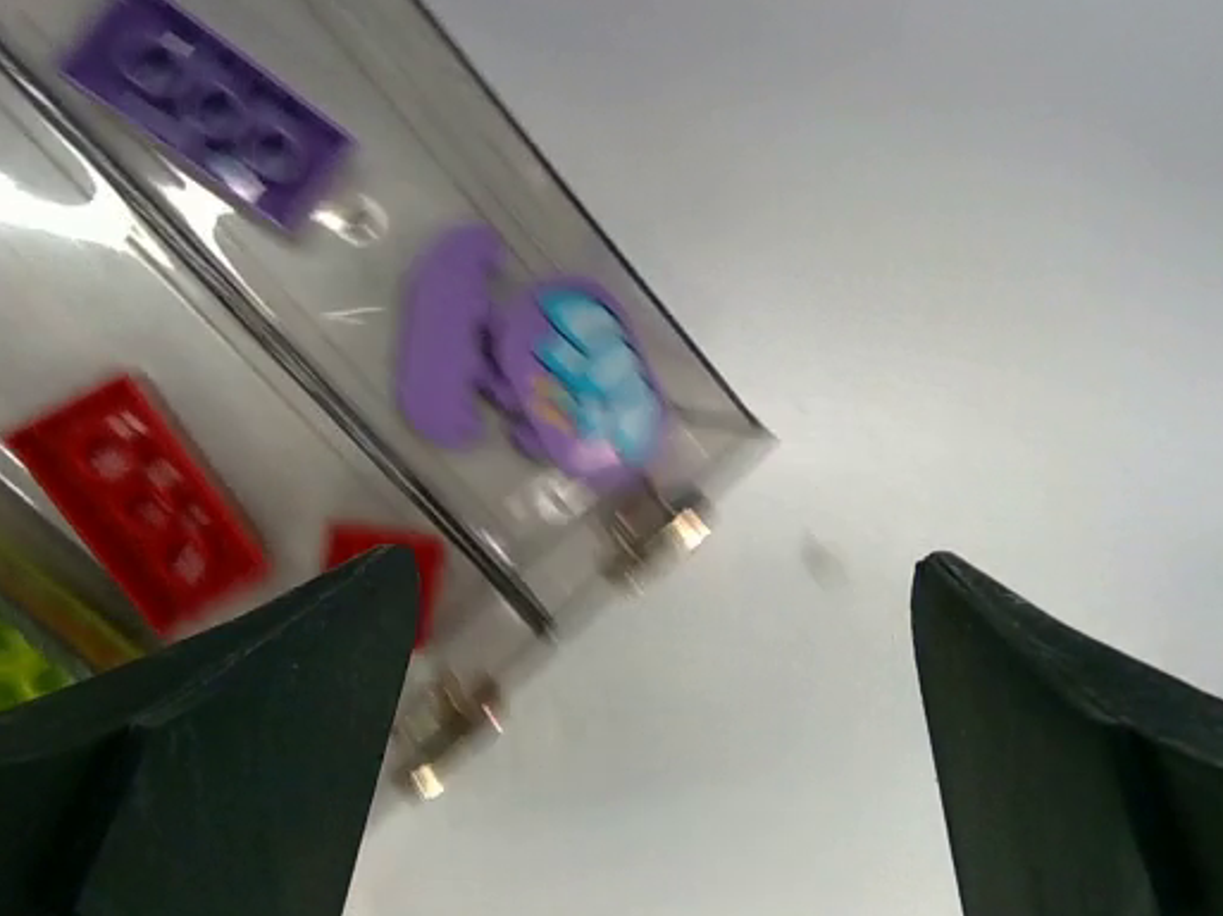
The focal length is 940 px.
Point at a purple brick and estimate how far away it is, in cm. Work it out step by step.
Position in the image: (232, 125)
Opposite edges: (173, 154), (247, 57)
Size in pixels = √((247 − 173)² + (154 − 57)²) = 122 px
Real size ≈ 3.0 cm
Distance = focal length × real size ÷ size in pixels = 940 × 3.0 ÷ 122 = 23.1 cm
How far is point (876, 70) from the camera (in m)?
0.320
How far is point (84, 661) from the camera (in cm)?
22.9
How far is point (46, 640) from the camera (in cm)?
22.6
